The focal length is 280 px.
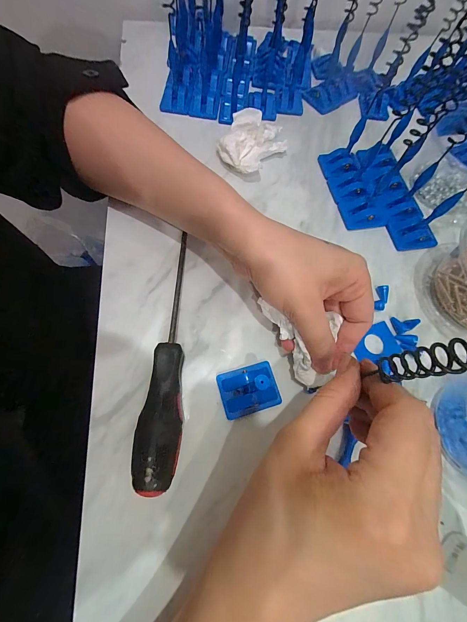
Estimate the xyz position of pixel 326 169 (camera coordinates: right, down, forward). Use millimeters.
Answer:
(103, -159, 305)

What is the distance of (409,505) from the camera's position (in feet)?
0.331

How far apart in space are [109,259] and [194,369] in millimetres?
127

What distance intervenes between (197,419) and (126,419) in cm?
5.2

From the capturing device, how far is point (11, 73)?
0.656 feet

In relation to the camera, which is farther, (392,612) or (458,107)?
(458,107)

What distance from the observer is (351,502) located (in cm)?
10.5

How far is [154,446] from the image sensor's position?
0.574 ft

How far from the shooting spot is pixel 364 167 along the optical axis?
0.287 m

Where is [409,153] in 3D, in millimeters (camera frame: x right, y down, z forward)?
(174, -156, 269)

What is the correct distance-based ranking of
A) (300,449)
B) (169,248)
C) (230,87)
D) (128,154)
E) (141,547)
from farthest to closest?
(230,87) > (169,248) > (128,154) > (141,547) > (300,449)

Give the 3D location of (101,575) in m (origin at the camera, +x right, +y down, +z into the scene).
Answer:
(-0.080, 0.161, 0.172)

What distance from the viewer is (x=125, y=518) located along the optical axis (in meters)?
0.186

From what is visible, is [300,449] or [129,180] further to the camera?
[129,180]

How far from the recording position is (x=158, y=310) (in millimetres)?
237

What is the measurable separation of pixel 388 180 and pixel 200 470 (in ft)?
1.069

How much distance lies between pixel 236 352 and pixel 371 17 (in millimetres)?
373

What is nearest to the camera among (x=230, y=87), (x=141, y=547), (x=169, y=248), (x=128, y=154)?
(x=141, y=547)

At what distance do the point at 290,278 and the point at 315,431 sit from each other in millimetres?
88

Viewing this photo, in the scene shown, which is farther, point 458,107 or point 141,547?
point 458,107

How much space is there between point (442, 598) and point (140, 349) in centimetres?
26.4

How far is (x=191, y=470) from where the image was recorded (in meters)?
0.200

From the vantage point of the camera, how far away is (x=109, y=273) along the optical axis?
0.245 metres
